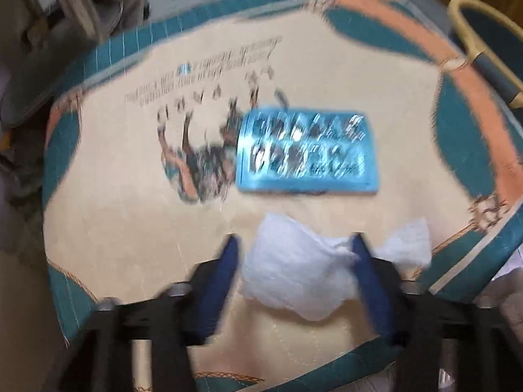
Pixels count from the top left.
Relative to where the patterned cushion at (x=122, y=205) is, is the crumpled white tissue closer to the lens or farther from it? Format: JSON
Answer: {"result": "closer"}
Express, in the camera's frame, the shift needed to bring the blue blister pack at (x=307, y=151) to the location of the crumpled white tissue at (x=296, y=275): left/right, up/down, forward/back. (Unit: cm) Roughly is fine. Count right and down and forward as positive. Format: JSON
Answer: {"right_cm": -1, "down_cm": 6, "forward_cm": -7}
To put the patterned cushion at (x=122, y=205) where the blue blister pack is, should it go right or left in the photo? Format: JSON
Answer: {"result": "right"}
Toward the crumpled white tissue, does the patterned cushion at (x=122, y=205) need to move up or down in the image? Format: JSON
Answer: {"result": "down"}
